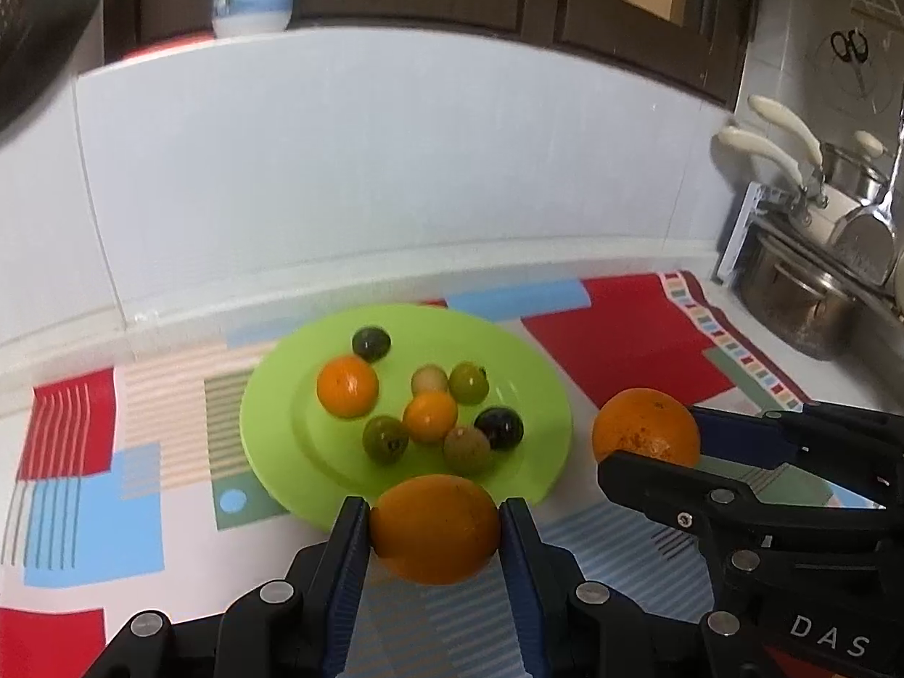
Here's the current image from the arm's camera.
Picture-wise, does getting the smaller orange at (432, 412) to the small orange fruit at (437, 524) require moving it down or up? Down
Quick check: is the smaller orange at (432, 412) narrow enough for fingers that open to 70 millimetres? Yes
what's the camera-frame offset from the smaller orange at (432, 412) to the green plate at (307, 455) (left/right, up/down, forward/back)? Left: 76 millimetres, down: 26 millimetres and back: 7 millimetres
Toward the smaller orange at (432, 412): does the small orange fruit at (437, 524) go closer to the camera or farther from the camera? Farther
